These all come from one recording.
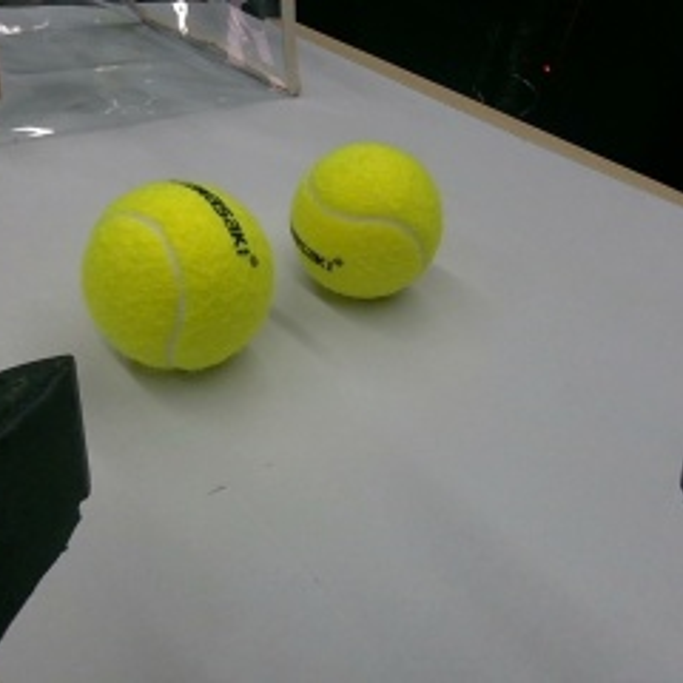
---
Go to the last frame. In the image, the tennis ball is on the left.
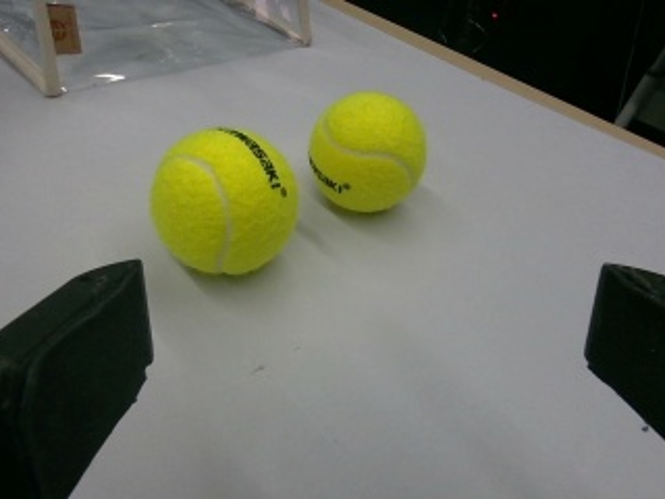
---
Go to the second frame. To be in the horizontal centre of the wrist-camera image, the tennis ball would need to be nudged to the right.
